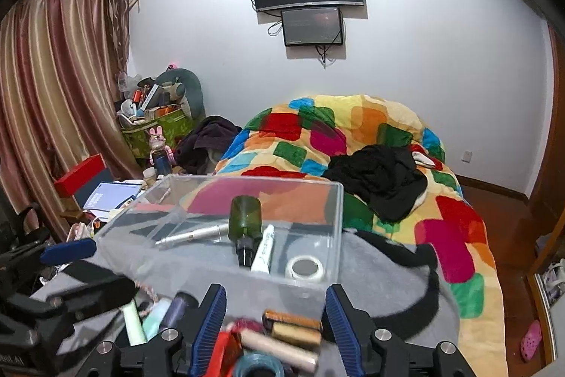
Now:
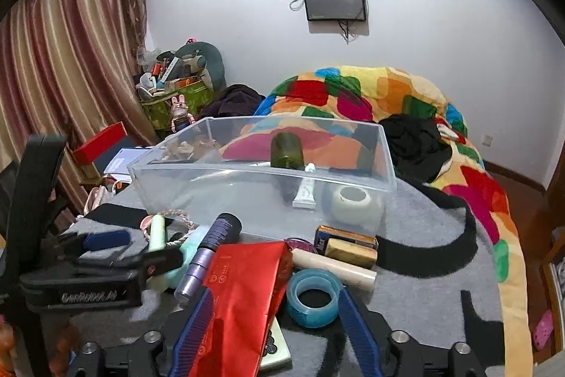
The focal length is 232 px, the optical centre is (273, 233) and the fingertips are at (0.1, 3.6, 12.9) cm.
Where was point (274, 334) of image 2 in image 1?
out of view
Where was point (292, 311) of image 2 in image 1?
out of view
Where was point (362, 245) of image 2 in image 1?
[305, 329]
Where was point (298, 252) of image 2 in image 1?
[247, 333]
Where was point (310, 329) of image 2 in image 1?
out of view
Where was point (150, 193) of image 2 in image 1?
[117, 262]
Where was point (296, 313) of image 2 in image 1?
out of view
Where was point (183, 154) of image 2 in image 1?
[149, 216]
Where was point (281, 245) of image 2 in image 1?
[226, 337]
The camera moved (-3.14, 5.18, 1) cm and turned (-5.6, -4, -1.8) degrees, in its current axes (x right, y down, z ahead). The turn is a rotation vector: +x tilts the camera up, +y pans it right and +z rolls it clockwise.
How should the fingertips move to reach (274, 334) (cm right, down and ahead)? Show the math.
Match in image 1: out of view, so can't triangulate
Depth ≈ 12.8 cm
Right of the camera ≈ 0.0 cm
Down from the camera ≈ 6.0 cm
Offset = (right, down, depth) - fingertips = (0.0, 6.0, 12.8) - (0.1, 3.6, 12.9) = (-0.1, 2.4, -0.1) cm
If I closed now, would that point be between the fingertips? no
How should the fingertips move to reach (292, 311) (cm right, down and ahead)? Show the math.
Match in image 1: out of view, so can't triangulate
Depth ≈ 14.3 cm
Right of the camera ≈ 1.2 cm
Down from the camera ≈ 5.0 cm
Offset = (right, down, depth) - fingertips = (1.2, 5.0, 14.3) - (0.1, 3.6, 12.9) = (1.1, 1.4, 1.4) cm
If I closed now, would that point be between the fingertips? maybe
